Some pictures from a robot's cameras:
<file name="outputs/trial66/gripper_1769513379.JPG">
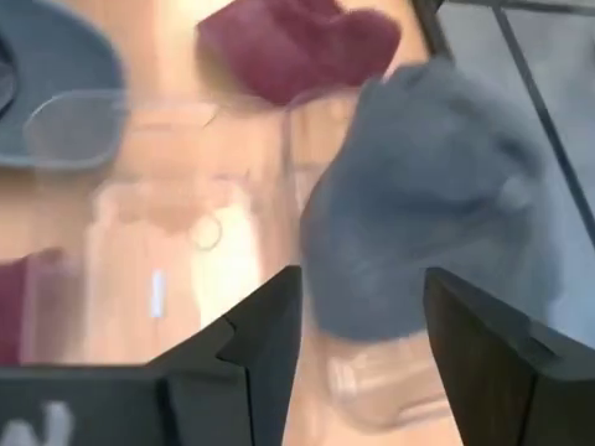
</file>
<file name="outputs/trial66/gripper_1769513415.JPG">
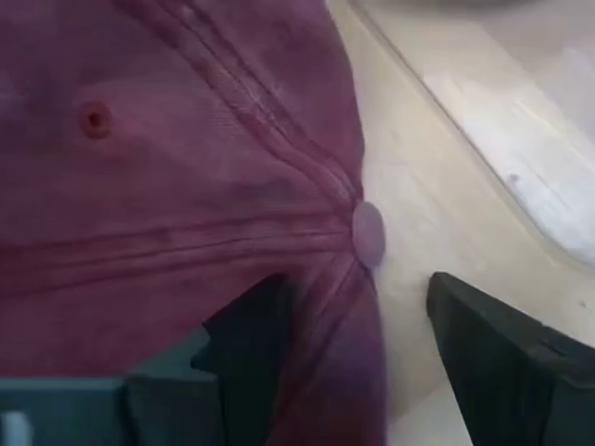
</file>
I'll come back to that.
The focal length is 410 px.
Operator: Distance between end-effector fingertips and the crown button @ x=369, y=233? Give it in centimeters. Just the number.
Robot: 1.6
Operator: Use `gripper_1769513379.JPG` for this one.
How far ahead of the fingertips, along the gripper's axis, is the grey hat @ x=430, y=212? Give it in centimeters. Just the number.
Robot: 14.7
